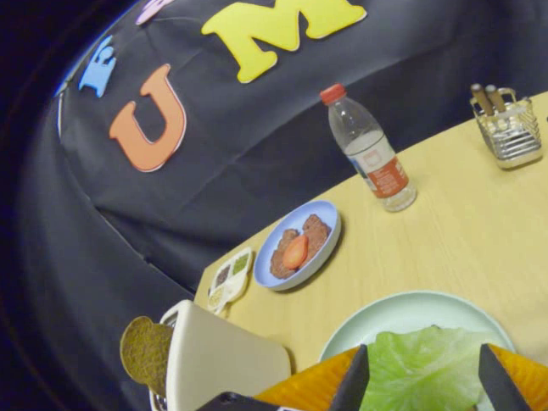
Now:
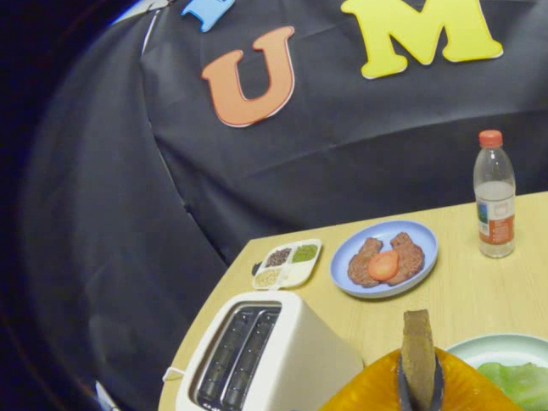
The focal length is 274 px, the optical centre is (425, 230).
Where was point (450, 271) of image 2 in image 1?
[356, 238]
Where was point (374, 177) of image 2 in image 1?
[284, 170]
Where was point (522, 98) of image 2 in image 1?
[397, 48]
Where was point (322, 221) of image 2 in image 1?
[254, 229]
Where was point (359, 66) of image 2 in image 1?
[234, 75]
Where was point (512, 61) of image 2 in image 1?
[378, 17]
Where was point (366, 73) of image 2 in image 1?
[243, 78]
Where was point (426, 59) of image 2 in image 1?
[293, 46]
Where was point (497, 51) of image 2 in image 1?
[360, 14]
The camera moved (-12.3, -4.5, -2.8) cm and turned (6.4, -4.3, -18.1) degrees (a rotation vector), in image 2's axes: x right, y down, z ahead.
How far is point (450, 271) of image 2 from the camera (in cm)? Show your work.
Match in image 1: (356, 238)
Lens distortion: too large to triangulate
Depth ≈ 44.3 cm
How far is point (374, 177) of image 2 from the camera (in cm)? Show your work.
Match in image 1: (284, 170)
Lens distortion: too large to triangulate
Depth ≈ 70.1 cm
